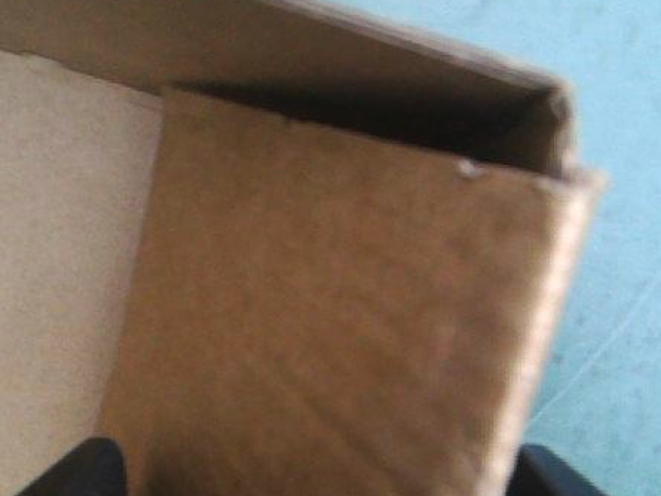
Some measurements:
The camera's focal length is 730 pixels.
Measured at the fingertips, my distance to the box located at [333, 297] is 2.0 inches.
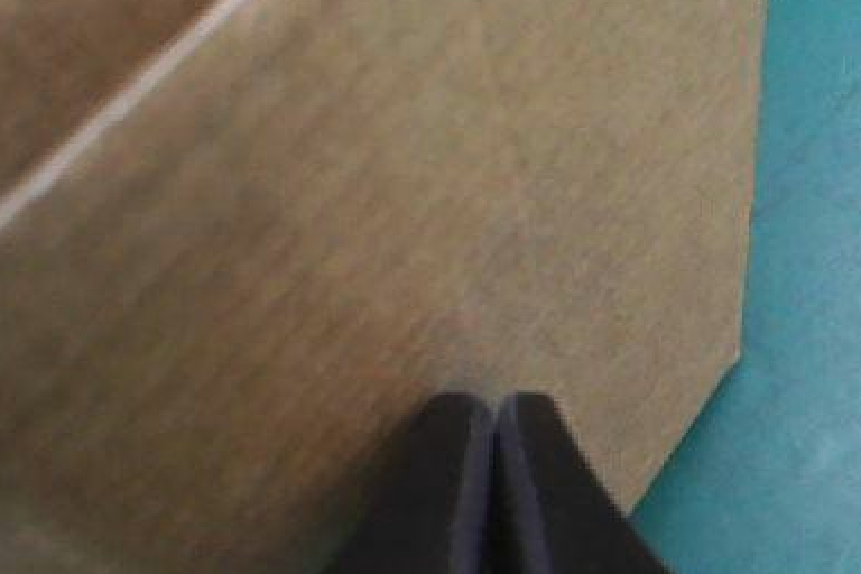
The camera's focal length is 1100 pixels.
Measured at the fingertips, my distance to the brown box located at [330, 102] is 2.2 inches.
